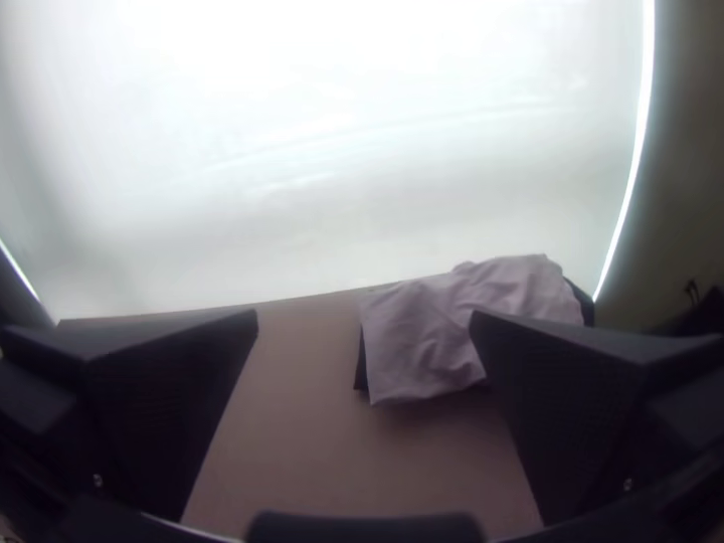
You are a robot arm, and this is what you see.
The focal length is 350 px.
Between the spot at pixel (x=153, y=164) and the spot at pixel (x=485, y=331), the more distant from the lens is the spot at pixel (x=153, y=164).
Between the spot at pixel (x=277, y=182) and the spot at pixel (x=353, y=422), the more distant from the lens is the spot at pixel (x=277, y=182).
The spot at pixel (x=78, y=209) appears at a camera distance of 24.0 inches.
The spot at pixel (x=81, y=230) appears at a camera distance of 25.6 inches.
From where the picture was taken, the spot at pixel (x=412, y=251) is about 28.0 inches away.
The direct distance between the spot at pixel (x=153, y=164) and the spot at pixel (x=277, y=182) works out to 10.1 inches.
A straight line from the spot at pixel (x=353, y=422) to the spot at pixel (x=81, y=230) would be 30.6 inches long.
